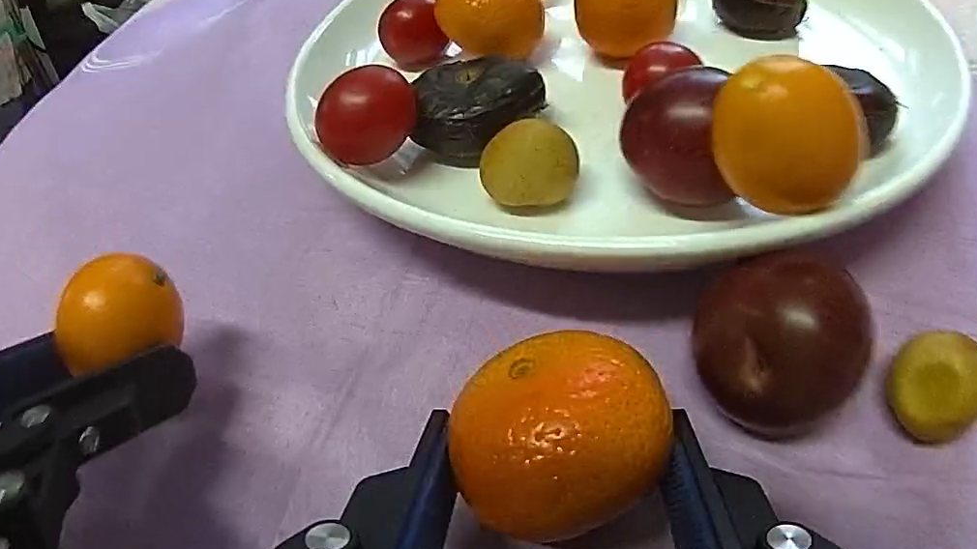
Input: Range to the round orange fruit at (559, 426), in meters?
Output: Roughly 0.099 m.
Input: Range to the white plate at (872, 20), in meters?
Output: Roughly 0.216 m.
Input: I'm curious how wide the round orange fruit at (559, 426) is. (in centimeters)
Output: Roughly 4.2 cm.
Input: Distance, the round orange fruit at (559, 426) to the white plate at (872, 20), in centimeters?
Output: Roughly 22.6 cm.
